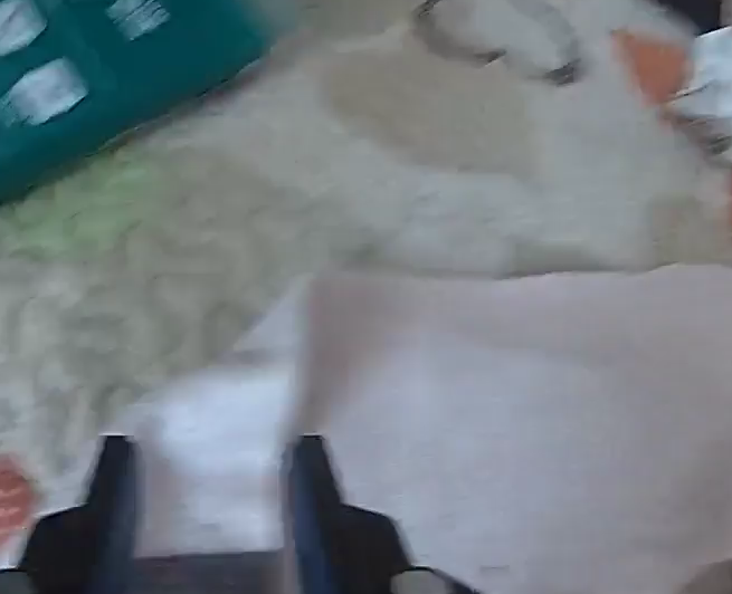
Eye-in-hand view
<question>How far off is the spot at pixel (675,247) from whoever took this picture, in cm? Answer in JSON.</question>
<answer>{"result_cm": 31}</answer>
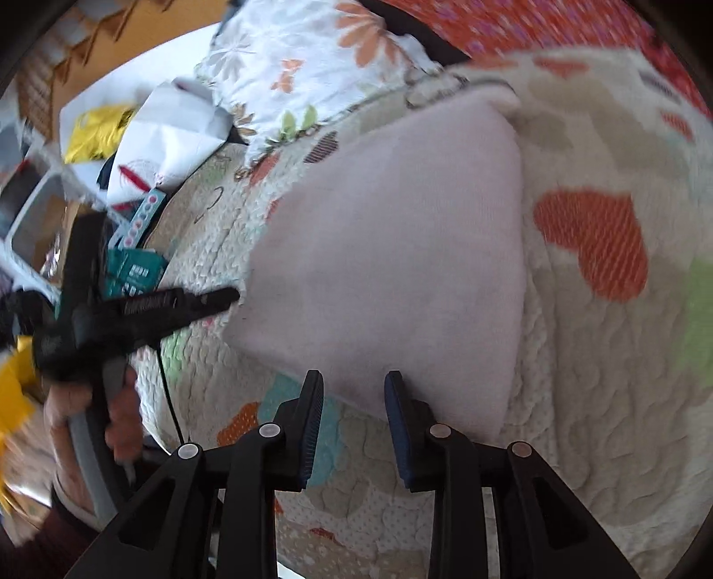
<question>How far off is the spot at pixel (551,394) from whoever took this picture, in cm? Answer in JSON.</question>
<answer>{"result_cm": 10}</answer>
